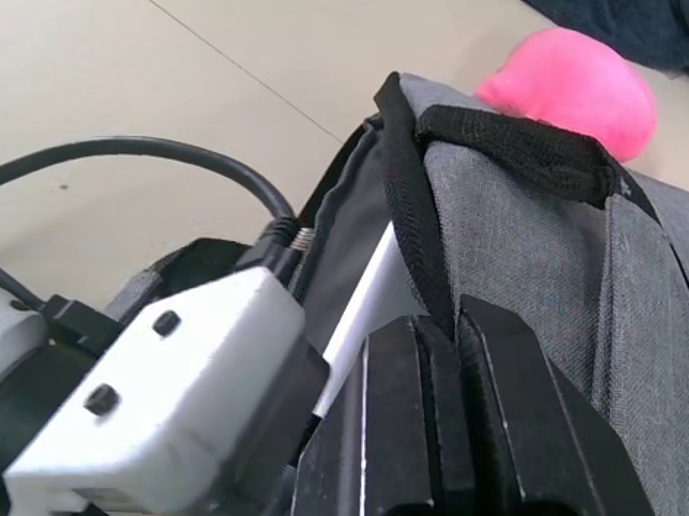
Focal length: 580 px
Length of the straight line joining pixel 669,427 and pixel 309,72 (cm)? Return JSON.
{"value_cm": 28.8}
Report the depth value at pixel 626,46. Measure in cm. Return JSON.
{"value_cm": 40.4}
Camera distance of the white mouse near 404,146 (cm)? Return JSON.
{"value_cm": null}
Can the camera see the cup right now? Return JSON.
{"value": false}
